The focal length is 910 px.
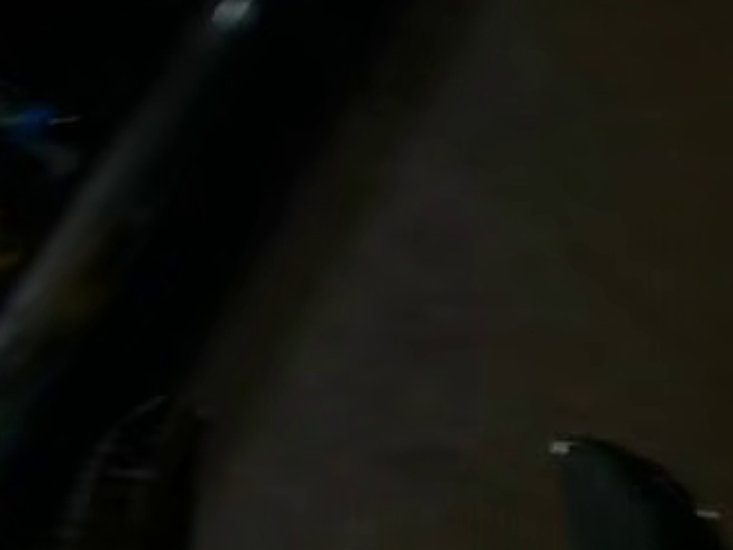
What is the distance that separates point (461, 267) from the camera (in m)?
0.567

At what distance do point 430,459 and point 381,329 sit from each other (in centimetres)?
8.4

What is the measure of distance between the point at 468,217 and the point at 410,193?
4.5 cm

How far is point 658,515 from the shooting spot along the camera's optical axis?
86 millimetres

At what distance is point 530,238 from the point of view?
0.601m

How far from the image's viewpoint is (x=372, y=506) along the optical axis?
0.516 meters

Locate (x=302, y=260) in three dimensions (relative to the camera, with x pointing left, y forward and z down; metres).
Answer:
(0.036, 0.509, -0.009)

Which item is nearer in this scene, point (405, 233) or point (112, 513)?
point (112, 513)

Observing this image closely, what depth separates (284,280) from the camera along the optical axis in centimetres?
50.1

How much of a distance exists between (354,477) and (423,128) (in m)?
0.215

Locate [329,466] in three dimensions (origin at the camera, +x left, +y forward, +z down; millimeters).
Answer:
(21, 503, 106)

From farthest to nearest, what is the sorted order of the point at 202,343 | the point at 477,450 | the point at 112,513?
the point at 477,450 → the point at 202,343 → the point at 112,513

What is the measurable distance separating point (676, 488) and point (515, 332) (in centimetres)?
49.8

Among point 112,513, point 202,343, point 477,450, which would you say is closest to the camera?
point 112,513

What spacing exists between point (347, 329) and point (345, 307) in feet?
0.042

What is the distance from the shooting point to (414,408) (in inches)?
21.16

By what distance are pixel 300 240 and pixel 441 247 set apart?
98 millimetres

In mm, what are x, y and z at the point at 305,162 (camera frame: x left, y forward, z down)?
(35, 511, -63)

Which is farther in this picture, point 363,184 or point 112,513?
point 363,184

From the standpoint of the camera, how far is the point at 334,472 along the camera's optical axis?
1.656ft

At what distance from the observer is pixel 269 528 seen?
48.1 cm

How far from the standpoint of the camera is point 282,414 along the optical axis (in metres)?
0.492

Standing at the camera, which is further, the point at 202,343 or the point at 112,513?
the point at 202,343
